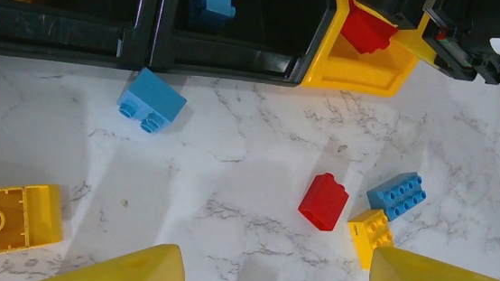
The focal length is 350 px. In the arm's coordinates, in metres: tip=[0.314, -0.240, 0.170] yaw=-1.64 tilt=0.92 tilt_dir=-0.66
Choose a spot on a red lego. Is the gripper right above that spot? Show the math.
Red lego: at (322, 205)
Spot straight below the gripper: (129, 241)
Error right in the picture ≈ 0.148 m
Error up in the picture ≈ 0.028 m
Picture right, in the arm's axes = (cos(yaw), sin(yaw)) = (cos(-1.64), sin(-1.64)) = (-0.069, -0.998)
Picture up, in the arm's axes = (-sin(yaw), cos(yaw)) = (0.998, -0.069)
Move = error right × picture right + error up × picture up = 0.148 × (-0.069, -0.998) + 0.028 × (0.998, -0.069) = (0.018, -0.150) m
Goal = tip + move = (0.314, -0.240) + (0.018, -0.150) = (0.332, -0.390) m
Length of the move = √(0.018² + (-0.150)²) = 0.151 m
Lined up (within 0.02 m)? 0.151 ≥ 0.02, so no
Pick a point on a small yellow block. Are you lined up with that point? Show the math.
Small yellow block: at (370, 231)
Spot straight below the gripper: (129, 241)
Error right in the picture ≈ 0.201 m
Error up in the picture ≈ 0.007 m
Picture right, in the arm's axes = (cos(yaw), sin(yaw)) = (cos(-1.64), sin(-1.64)) = (-0.069, -0.998)
Picture up, in the arm's axes = (-sin(yaw), cos(yaw)) = (0.998, -0.069)
Move = error right × picture right + error up × picture up = 0.201 × (-0.069, -0.998) + 0.007 × (0.998, -0.069) = (-0.007, -0.201) m
Goal = tip + move = (0.314, -0.240) + (-0.007, -0.201) = (0.307, -0.441) m
Length of the move = √((-0.007)² + (-0.201)²) = 0.201 m
Lined up (within 0.02 m)? 0.201 ≥ 0.02, so no
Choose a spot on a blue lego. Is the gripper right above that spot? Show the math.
Blue lego: at (150, 101)
Spot straight below the gripper: (129, 241)
Error right in the picture ≈ -0.003 m
Error up in the picture ≈ 0.083 m
Picture right, in the arm's axes = (cos(yaw), sin(yaw)) = (cos(-1.64), sin(-1.64)) = (-0.069, -0.998)
Picture up, in the arm's axes = (-sin(yaw), cos(yaw)) = (0.998, -0.069)
Move = error right × picture right + error up × picture up = -0.003 × (-0.069, -0.998) + 0.083 × (0.998, -0.069) = (0.083, -0.003) m
Goal = tip + move = (0.314, -0.240) + (0.083, -0.003) = (0.397, -0.243) m
Length of the move = √(0.083² + (-0.003)²) = 0.083 m
Lined up (within 0.02 m)? 0.083 ≥ 0.02, so no
